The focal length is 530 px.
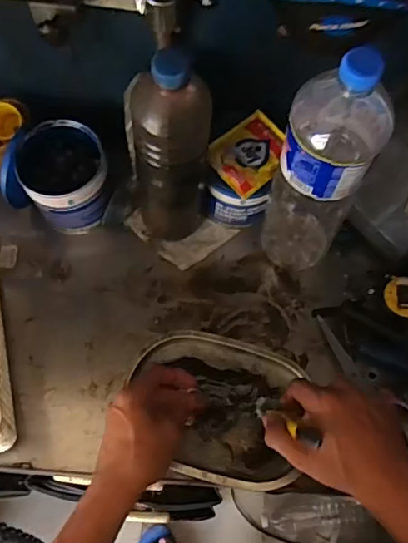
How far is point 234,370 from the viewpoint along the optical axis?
60.6 cm

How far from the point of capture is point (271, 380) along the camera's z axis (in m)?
0.597

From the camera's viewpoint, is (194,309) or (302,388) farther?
(194,309)

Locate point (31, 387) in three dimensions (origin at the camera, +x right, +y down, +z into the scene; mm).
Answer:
(-198, 134, 606)

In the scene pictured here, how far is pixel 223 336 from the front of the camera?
614 mm

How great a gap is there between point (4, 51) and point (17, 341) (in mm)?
324

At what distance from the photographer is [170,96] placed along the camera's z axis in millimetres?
467

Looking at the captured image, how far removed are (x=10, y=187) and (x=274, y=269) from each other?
1.079 feet

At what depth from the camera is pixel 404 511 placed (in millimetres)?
416

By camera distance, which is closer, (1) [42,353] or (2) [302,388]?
(2) [302,388]

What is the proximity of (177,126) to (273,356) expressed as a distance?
275 mm

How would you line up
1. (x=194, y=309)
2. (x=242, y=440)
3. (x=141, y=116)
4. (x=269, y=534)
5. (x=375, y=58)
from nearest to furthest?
(x=375, y=58), (x=141, y=116), (x=242, y=440), (x=194, y=309), (x=269, y=534)

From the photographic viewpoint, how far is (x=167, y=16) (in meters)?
0.521

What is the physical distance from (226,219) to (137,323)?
169 mm

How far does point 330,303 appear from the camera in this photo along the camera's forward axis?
649 mm

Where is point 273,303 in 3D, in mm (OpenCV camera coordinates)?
(87, 40, 655)

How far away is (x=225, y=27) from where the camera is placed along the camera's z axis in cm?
55.5

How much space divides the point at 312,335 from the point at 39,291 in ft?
1.111

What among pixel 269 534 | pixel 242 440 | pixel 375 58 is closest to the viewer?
pixel 375 58

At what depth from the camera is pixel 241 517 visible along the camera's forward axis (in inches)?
50.23

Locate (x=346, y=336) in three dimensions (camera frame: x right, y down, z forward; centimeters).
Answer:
(17.0, 7.8, 62.0)

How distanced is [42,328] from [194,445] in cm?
23.1

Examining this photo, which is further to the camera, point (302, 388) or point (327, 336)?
point (327, 336)
